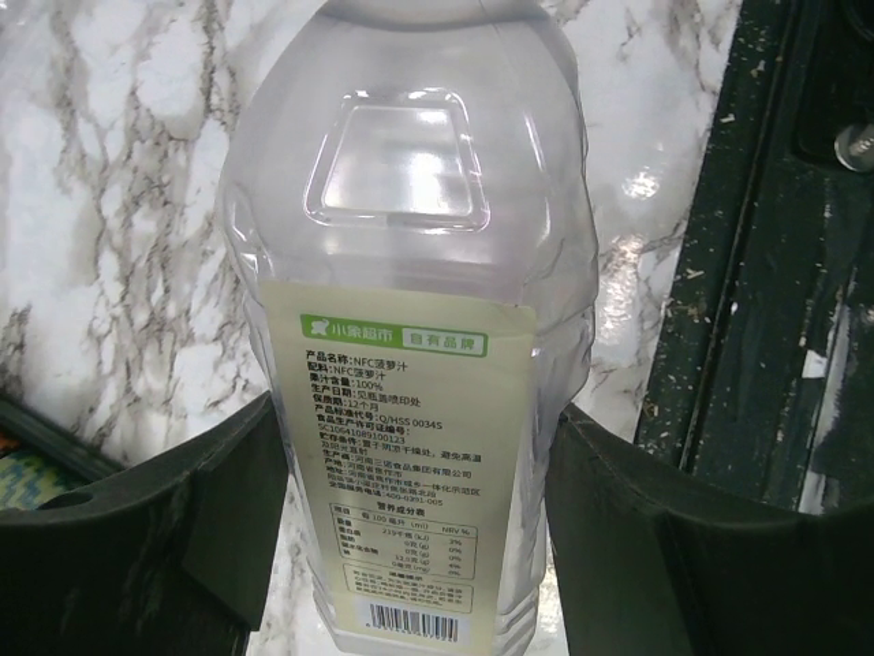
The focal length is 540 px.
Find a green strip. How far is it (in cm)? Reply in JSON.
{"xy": [350, 331], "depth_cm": 10.0}
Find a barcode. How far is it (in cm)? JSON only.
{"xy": [387, 618], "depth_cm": 16.0}
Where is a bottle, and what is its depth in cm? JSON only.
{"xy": [404, 167], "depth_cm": 9.0}
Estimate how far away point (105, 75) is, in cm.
33.9
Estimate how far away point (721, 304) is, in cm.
32.5
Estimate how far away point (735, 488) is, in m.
0.303
